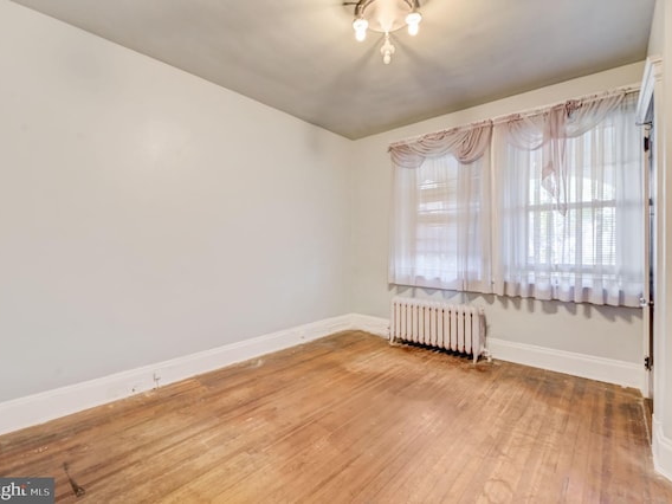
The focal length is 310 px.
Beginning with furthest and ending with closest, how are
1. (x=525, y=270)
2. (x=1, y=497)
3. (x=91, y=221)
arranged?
(x=525, y=270) → (x=91, y=221) → (x=1, y=497)

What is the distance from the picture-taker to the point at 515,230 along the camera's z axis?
3.08 m

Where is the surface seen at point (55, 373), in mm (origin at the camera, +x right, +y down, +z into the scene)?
(-1987, 862, 2340)

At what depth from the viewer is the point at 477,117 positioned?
3.45 meters

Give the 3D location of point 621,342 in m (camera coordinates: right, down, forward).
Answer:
(2.49, 0.79, 2.61)

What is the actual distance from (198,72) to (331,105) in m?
1.37

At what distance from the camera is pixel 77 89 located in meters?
2.42

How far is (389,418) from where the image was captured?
2.23 metres

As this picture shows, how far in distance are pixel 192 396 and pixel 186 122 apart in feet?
7.92

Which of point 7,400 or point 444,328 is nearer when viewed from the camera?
point 7,400

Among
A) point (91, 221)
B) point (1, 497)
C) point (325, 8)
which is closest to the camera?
point (1, 497)

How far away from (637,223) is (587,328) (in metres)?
1.00

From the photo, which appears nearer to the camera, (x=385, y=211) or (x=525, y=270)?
(x=525, y=270)

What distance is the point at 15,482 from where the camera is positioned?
170 cm

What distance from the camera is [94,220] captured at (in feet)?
8.21

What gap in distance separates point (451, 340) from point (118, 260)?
3.24 metres

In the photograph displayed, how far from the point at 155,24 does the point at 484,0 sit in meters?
2.27

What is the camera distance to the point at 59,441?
6.70 ft

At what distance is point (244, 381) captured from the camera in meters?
2.88

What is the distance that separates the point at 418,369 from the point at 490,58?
2.88 meters

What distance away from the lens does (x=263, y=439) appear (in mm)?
2016

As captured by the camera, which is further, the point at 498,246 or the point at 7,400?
the point at 498,246

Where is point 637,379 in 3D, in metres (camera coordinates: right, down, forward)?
(2.54, 1.07, 2.53)
